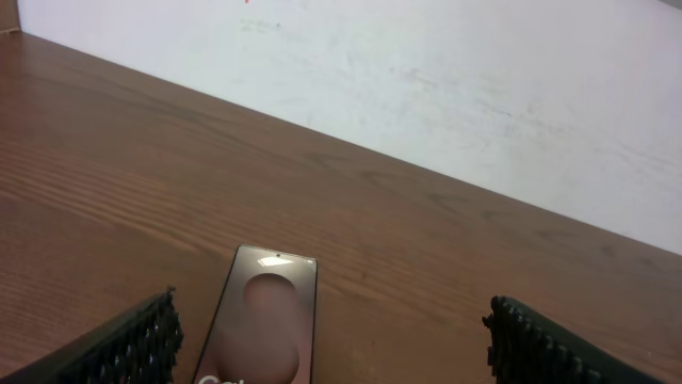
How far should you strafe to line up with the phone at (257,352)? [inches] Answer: It comes to 2.4 in left.
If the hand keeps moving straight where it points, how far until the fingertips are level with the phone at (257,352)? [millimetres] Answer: About 100 mm.
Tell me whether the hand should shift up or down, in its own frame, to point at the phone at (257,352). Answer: Move the gripper down.
